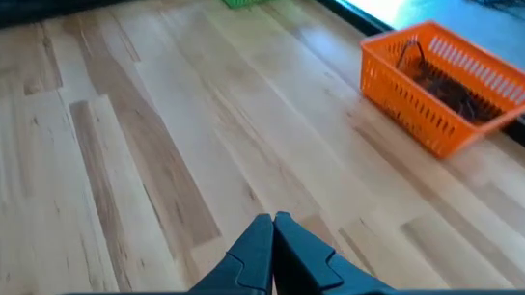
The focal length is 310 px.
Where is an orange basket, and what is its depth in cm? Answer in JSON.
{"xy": [502, 91], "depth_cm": 32.1}
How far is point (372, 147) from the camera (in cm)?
31.9
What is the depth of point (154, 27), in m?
0.463
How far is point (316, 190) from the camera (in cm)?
28.8
